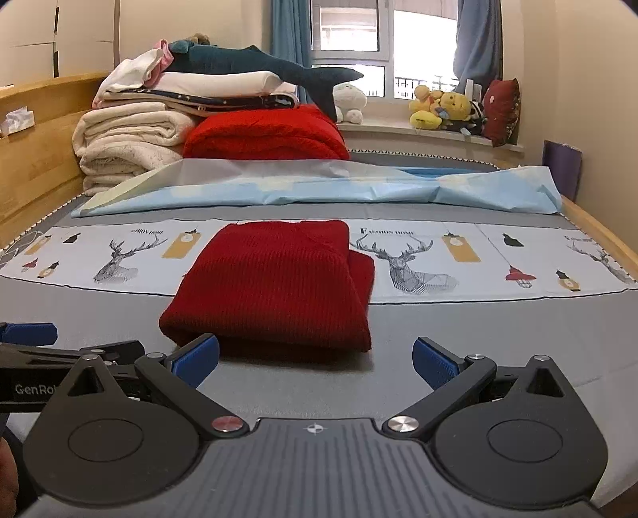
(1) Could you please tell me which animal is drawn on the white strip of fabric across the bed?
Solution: A deer with antlers
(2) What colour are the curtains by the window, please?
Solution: Blue
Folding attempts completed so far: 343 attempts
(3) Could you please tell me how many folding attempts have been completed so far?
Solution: So far, 343 folding attempts have been completed.
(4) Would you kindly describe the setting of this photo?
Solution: It is a bedroom, seen from over a bed near a window.
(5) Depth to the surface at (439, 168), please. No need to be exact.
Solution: 43 inches.
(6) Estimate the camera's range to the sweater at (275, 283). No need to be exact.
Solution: 15 inches.
